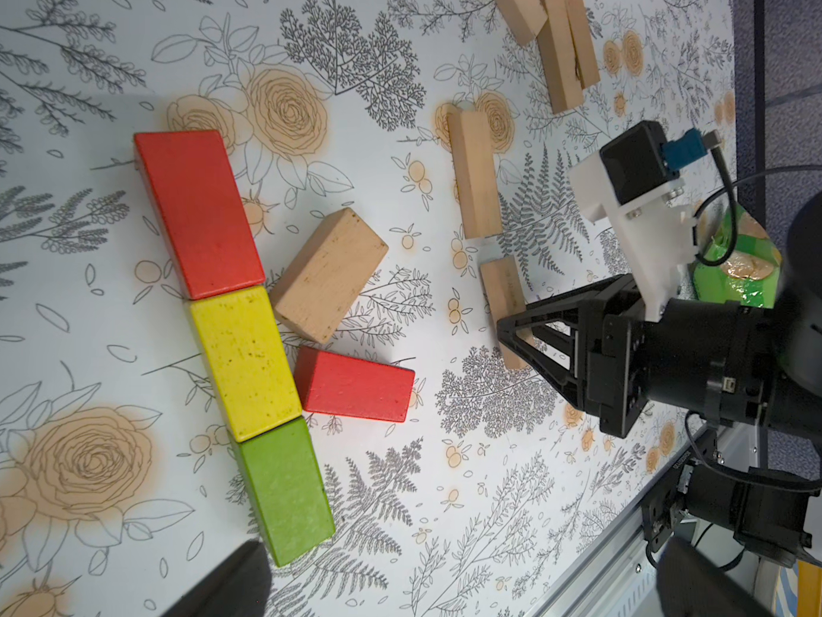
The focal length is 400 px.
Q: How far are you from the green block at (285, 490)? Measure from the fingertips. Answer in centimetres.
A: Looks like 12.2cm.
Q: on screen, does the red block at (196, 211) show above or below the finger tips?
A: The red block at (196, 211) appears above the finger tips in the shot.
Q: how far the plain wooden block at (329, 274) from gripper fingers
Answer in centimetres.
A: The plain wooden block at (329, 274) is 13.8cm away.
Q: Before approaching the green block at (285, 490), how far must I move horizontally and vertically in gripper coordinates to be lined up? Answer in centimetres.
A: You'd move 8.0cm to the left and 5.7cm down.
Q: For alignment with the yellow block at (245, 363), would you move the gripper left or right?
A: I'd say left.
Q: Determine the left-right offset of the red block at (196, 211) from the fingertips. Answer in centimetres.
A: 10.3cm to the left.
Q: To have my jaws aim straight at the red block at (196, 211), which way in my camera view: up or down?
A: Up from the camera's view.
